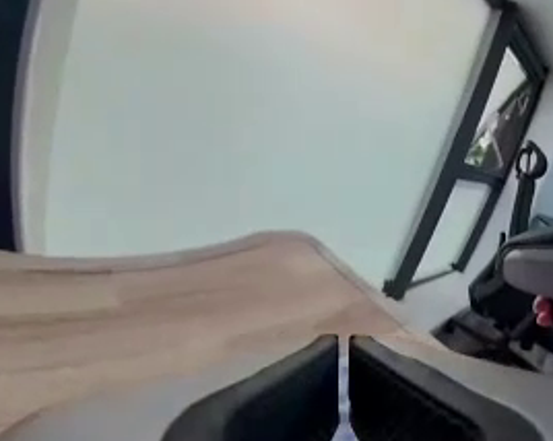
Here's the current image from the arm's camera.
Question: What's the z-distance of the point at x=67, y=238 from the camera in cm? A rough figure will do. Number only.
Answer: 76

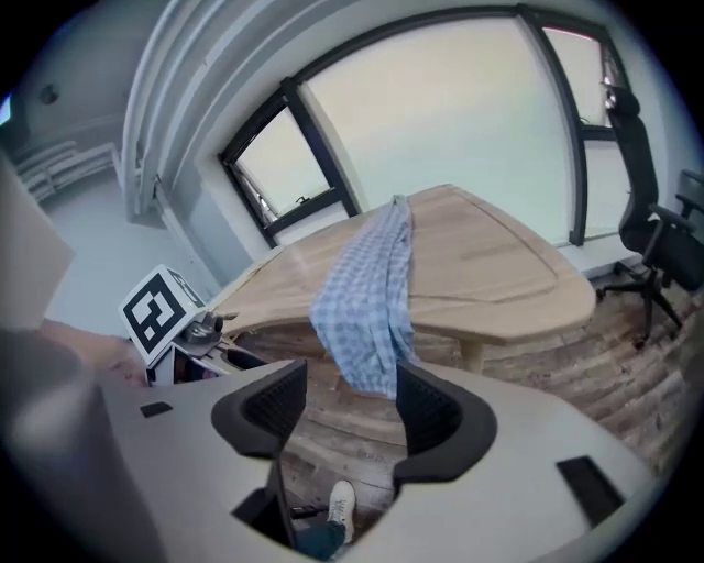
Question: What's the z-distance of the point at x=471, y=174 from the camera in cm? A rough figure will do. Number only.
Answer: 81

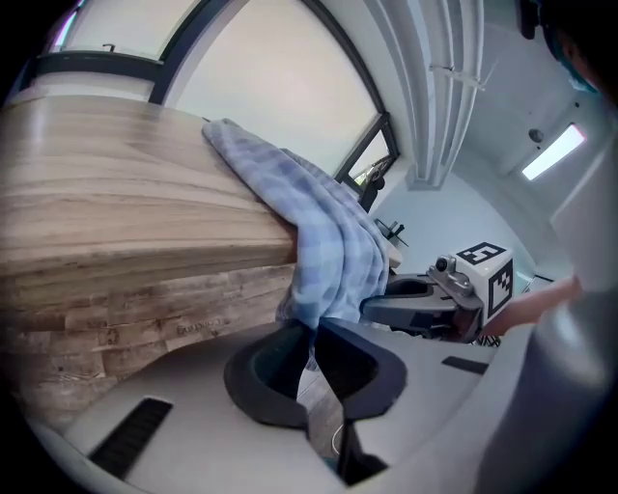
Question: What's the z-distance of the point at x=353, y=137 from the camera in cm? A rough figure will do. Number only.
Answer: 134

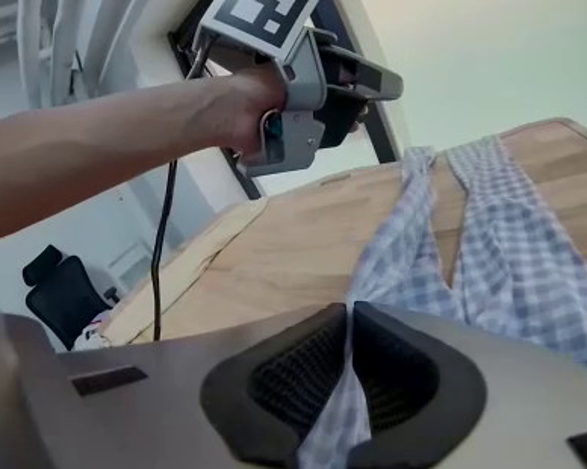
Question: What's the z-distance of the point at x=515, y=223 from the camera in cm? A rough figure will do. Number only.
Answer: 21

